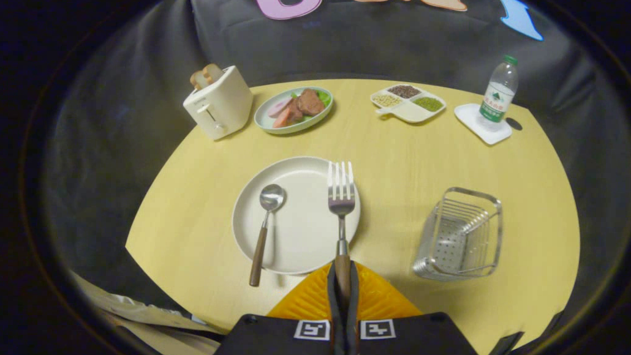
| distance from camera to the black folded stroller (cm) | Not visible. |
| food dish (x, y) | (293, 109) |
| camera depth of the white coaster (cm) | 33.7 |
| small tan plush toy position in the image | Can't see any small tan plush toy. |
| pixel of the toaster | (219, 101) |
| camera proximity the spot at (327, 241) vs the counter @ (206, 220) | spot at (327, 241) |
